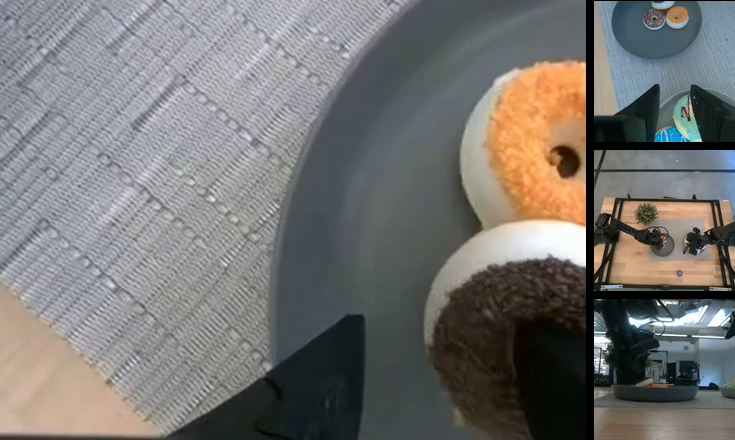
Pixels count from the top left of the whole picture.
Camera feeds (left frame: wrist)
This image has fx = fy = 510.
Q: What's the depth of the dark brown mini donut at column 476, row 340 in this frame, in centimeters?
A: Approximately 9.5 cm.
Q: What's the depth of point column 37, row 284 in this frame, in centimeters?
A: Approximately 15.4 cm.
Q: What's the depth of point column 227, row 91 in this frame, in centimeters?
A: Approximately 15.5 cm.
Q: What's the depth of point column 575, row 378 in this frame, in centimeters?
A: Approximately 6.7 cm.
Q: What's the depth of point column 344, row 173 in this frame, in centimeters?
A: Approximately 13.9 cm.
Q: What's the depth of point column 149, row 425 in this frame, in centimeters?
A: Approximately 14.3 cm.
